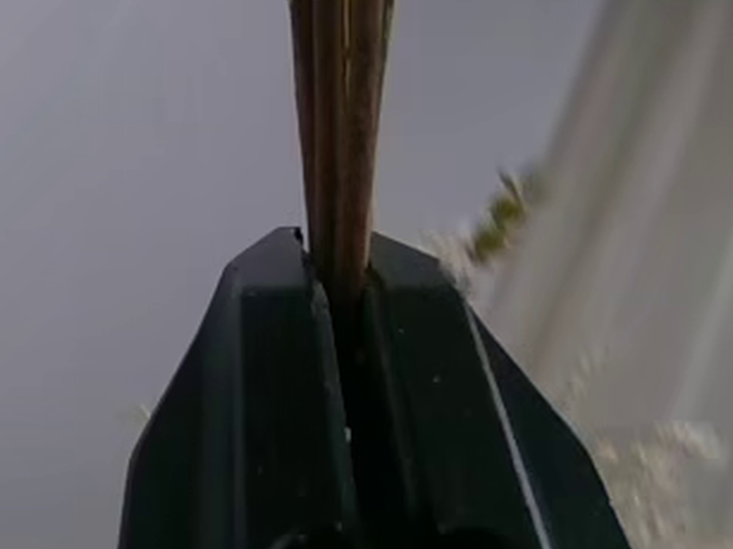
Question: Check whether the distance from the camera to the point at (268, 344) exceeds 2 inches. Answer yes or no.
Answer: yes

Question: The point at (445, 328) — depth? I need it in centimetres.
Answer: 7.7 centimetres

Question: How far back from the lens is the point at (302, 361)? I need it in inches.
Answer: 2.8 inches

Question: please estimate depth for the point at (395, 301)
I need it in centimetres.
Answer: 7.9 centimetres

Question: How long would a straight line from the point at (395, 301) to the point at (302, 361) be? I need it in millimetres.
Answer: 11 millimetres

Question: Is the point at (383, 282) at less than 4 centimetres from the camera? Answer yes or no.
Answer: no

